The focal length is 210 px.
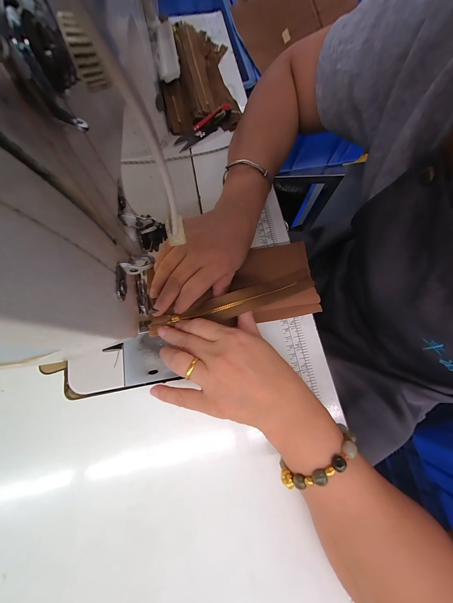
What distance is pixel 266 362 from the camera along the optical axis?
0.190 meters

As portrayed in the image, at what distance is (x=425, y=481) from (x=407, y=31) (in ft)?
2.689

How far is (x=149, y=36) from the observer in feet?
1.017

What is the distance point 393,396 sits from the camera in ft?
1.101

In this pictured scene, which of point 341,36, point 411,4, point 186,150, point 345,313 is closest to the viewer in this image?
point 411,4

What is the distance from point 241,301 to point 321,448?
5.89 inches

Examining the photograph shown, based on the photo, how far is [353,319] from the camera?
39.2 centimetres

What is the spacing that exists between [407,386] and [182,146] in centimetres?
51.9

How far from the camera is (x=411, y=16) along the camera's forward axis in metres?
0.172

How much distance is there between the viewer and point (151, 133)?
296mm

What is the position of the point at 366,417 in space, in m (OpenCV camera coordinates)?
(0.217, 0.180, 0.325)

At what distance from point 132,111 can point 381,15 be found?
0.266 meters

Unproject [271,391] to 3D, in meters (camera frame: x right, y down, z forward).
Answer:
(0.039, 0.078, 0.180)

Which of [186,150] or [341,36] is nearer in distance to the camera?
[341,36]

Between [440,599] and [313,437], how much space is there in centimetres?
11.1

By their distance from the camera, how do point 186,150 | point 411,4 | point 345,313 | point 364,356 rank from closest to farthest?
point 411,4 → point 186,150 → point 364,356 → point 345,313

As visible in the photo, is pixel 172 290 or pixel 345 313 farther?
pixel 345 313

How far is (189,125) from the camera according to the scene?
0.330 metres

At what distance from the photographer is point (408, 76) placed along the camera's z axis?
0.188 m

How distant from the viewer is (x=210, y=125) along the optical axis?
1.083 ft

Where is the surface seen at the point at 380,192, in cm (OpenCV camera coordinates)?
(17.4, -12.2, 23.5)

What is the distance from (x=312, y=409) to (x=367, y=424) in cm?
22.7

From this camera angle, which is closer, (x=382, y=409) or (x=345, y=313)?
(x=382, y=409)
